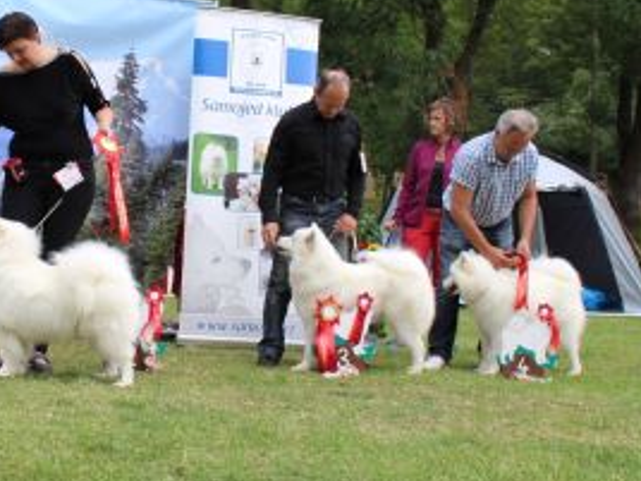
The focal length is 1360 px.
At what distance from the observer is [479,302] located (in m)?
7.35

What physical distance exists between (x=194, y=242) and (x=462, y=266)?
2026 mm

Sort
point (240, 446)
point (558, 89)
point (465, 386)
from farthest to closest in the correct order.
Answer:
1. point (558, 89)
2. point (465, 386)
3. point (240, 446)

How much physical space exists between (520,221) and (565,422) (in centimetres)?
213

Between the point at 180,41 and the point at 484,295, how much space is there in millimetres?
2680

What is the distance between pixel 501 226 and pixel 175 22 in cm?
251

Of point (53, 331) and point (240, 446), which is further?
point (53, 331)

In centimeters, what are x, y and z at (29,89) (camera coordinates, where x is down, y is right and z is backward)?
(-70, -135, -626)

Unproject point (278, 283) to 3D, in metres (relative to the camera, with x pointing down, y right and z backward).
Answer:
(0.24, -0.24, -7.65)

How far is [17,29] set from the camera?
605 centimetres

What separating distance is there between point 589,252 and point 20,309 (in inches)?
400

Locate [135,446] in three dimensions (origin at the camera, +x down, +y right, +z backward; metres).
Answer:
(0.68, -0.61, -4.47)

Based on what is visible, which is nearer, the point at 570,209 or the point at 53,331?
the point at 53,331

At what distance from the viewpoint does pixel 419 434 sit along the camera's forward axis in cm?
515

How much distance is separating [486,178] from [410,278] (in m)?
0.70

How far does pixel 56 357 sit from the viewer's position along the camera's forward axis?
7.18 meters

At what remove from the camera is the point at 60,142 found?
6.28 metres

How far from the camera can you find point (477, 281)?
7306 millimetres

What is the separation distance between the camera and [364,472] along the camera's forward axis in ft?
14.1

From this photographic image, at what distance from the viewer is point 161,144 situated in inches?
340

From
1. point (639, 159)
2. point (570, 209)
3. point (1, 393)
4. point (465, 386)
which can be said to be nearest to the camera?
point (1, 393)

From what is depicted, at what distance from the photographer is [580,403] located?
20.6 ft

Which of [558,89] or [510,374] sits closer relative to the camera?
[510,374]
